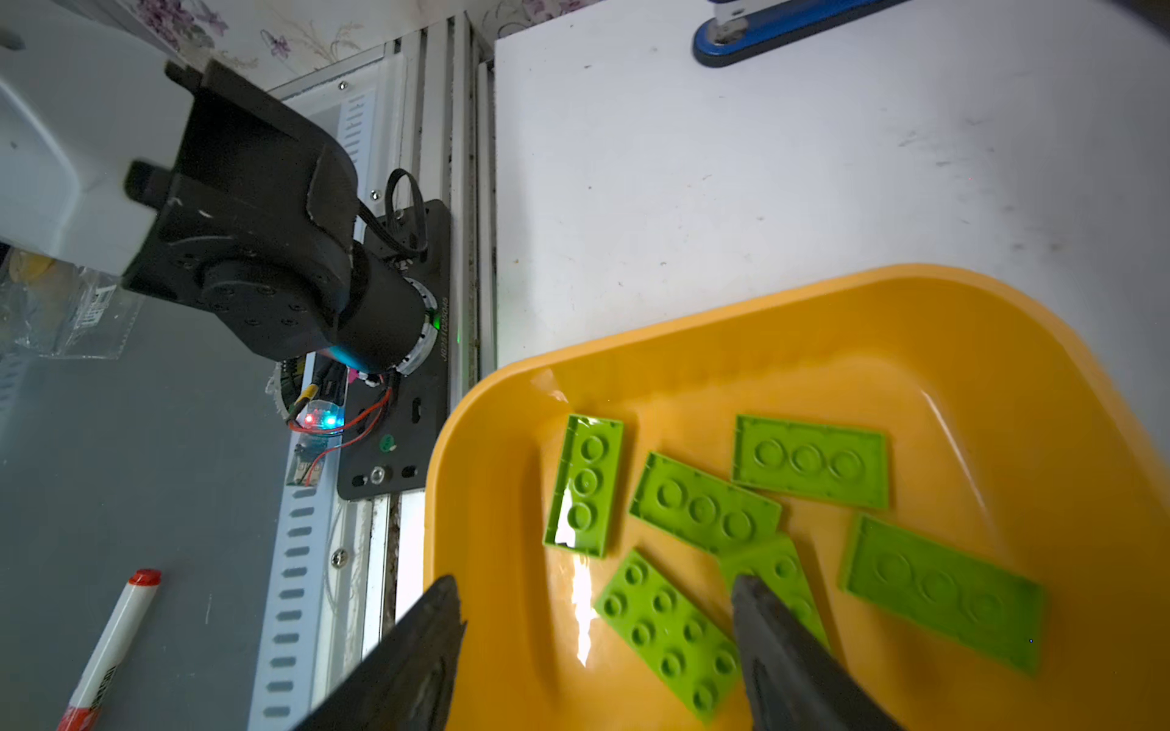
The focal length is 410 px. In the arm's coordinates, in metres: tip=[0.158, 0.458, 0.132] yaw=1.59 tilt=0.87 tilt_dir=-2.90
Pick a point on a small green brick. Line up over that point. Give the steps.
Small green brick: pixel (680, 643)
Spot straight below the gripper: (645, 563)
Offset right in the picture: about 0.013 m
Offset up in the picture: about -0.030 m
Picture right, in the arm's axes = (cos(yaw), sin(yaw)) = (cos(1.59), sin(1.59)) = (-0.019, 1.000)
Picture up, in the arm's axes = (-sin(yaw), cos(yaw)) = (-1.000, -0.019)
Move = offset right * picture right + offset up * picture up = 0.013 * (-0.019, 1.000) + (-0.030) * (-1.000, -0.019) = (0.030, 0.014) m
Target = tip + move = (0.158, 0.458) + (0.030, 0.014) = (0.188, 0.472) m
Distance to move = sqrt(0.030^2 + 0.014^2) = 0.033 m
Lined up before moving (within 0.02 m)? 0.033 >= 0.02, so no
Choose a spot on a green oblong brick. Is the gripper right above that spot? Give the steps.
Green oblong brick: pixel (940, 587)
Spot straight below the gripper: (645, 563)
Offset right in the picture: about 0.118 m
Offset up in the picture: about -0.008 m
Picture right, in the arm's axes = (cos(yaw), sin(yaw)) = (cos(1.59), sin(1.59)) = (-0.019, 1.000)
Picture up, in the arm's axes = (-sin(yaw), cos(yaw)) = (-1.000, -0.019)
Move = offset right * picture right + offset up * picture up = 0.118 * (-0.019, 1.000) + (-0.008) * (-1.000, -0.019) = (0.006, 0.118) m
Target = tip + move = (0.158, 0.458) + (0.006, 0.118) = (0.164, 0.576) m
Distance to move = sqrt(0.006^2 + 0.118^2) = 0.118 m
Lined up (within 0.02 m)? 0.118 >= 0.02, so no
